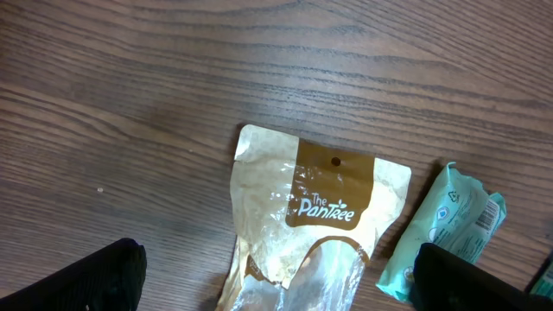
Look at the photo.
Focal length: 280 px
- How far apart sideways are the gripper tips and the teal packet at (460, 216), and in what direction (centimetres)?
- With respect to the gripper tips, the lateral displacement of the teal packet at (460, 216) is 15.4 cm to the right.
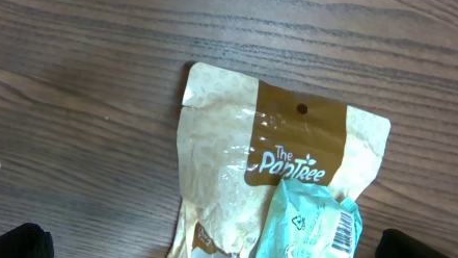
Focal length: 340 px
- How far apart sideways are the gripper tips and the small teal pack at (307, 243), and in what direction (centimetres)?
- With respect to the gripper tips, the lateral displacement of the small teal pack at (307, 243) is 5.8 cm to the right.
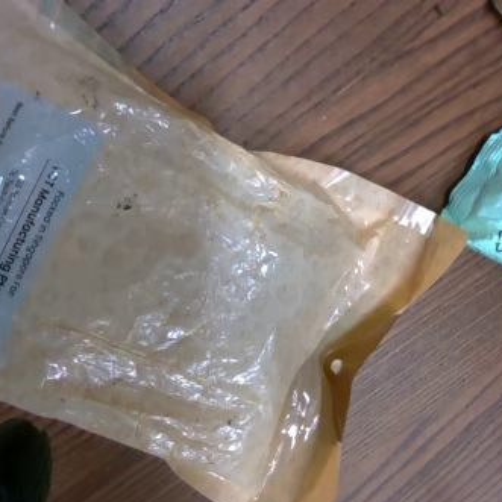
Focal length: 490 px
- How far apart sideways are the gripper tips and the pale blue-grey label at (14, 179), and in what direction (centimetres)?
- With respect to the gripper tips, the lateral displacement of the pale blue-grey label at (14, 179) is 7.6 cm to the left.
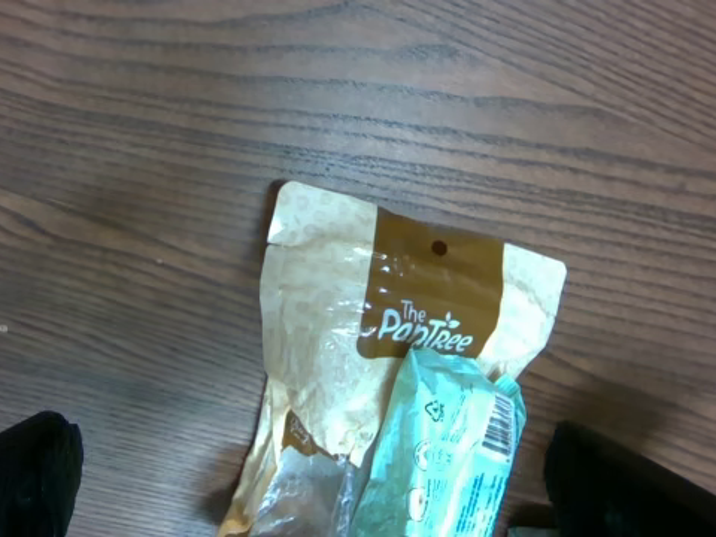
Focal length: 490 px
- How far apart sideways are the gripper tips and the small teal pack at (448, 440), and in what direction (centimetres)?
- With respect to the gripper tips, the lateral displacement of the small teal pack at (448, 440) is 5.8 cm to the right.
